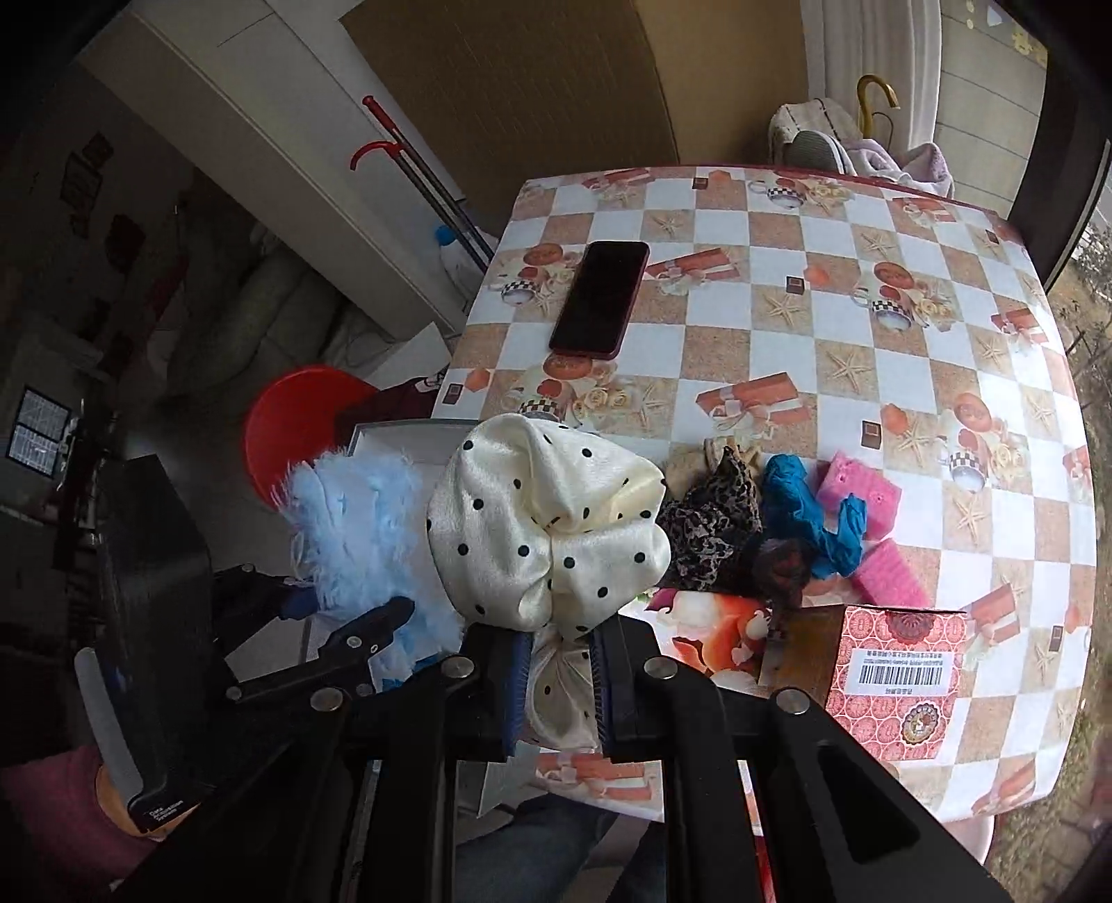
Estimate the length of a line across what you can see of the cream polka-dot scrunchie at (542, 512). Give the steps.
Actual size: about 4.7 cm
Edges: (429, 533), (617, 609)
Size in the image = sqrt((617 - 429)^2 + (609 - 533)^2) = 203 px
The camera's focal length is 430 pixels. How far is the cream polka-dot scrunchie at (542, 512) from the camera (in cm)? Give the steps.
Depth = focal length * actual size / size in the image = 430 * 4.7 / 203 = 10.0 cm
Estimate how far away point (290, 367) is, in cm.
113.6
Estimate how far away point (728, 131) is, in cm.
57.1
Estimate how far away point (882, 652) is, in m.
0.142
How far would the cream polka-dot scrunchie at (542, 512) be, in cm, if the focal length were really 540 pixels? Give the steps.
Depth = focal length * actual size / size in the image = 540 * 4.7 / 203 = 12.5 cm
